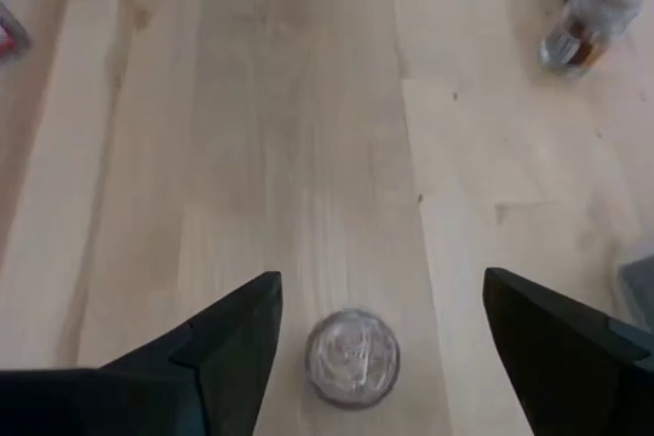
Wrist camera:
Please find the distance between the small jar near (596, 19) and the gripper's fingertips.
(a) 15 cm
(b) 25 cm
(b)
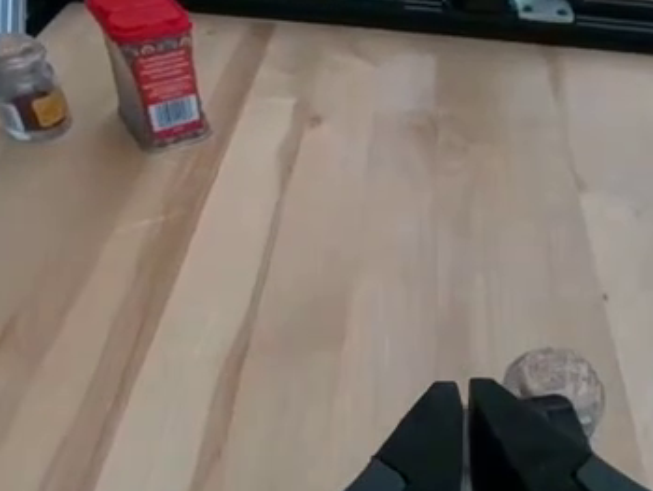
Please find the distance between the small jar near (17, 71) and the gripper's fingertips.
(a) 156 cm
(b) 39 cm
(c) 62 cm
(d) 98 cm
(b)
